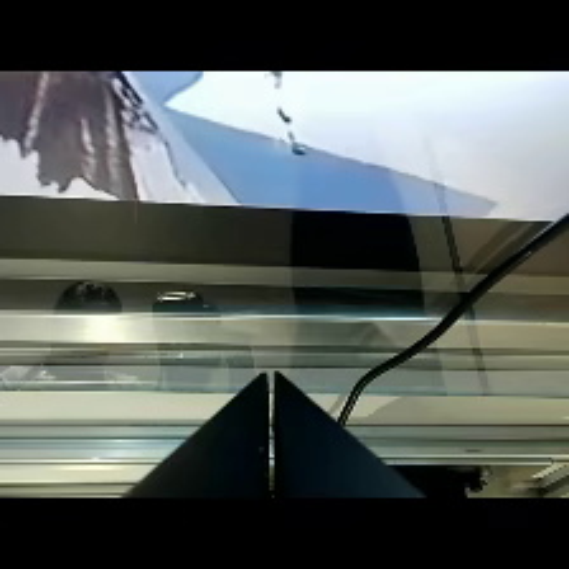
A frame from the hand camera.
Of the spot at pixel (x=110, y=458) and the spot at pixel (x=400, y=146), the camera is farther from the spot at pixel (x=110, y=458).
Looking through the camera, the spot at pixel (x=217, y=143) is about 205 millimeters away.
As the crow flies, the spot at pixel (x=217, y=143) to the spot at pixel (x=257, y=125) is 16 millimeters.
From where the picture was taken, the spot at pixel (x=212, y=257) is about 400 millimeters away.
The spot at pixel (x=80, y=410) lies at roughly 403 millimeters from the camera.
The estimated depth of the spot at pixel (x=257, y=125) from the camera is 200 millimeters.
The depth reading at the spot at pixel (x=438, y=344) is 413 millimeters.
